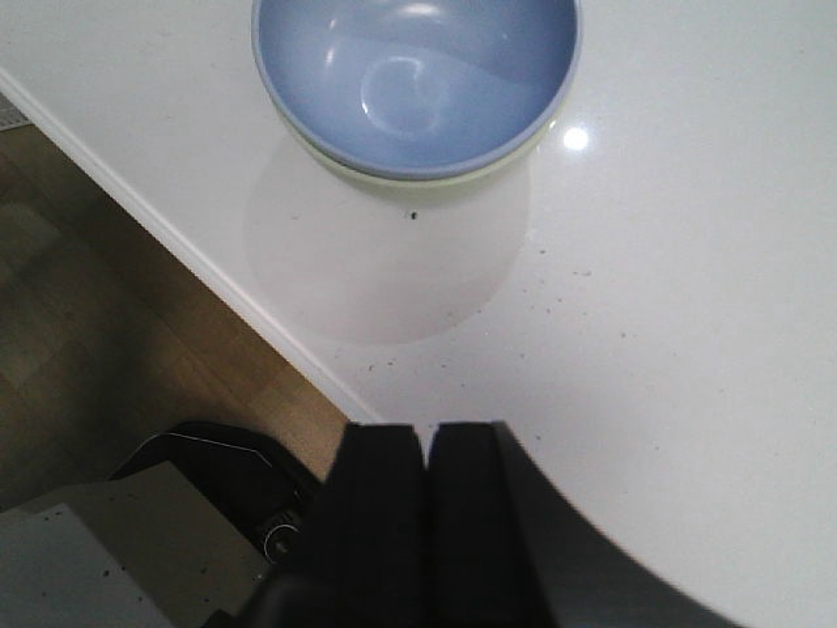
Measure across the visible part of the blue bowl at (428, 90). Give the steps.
Real span ≈ 12.2 cm
Edge pixels: (268, 90), (563, 90)
Span in pixels = 563 - 268 = 295 px
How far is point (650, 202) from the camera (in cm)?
32.1
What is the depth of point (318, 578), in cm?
7.4
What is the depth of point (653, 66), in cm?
34.6
